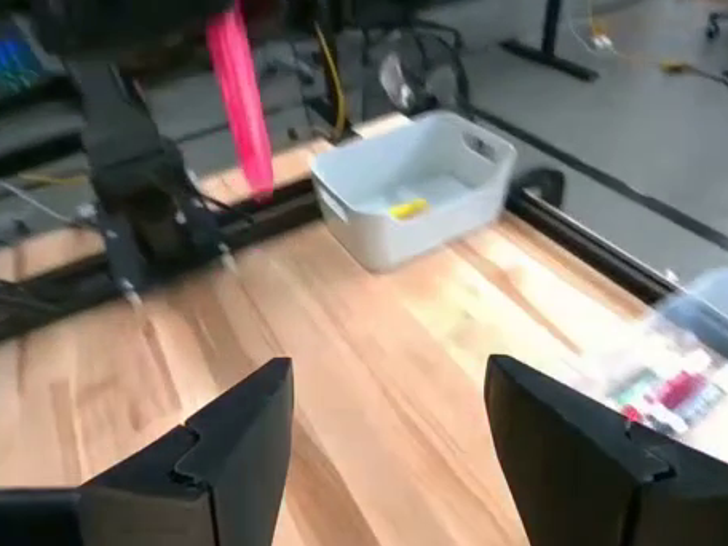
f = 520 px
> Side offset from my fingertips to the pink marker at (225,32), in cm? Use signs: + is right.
-5.1
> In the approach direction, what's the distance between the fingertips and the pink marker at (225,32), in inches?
3.6
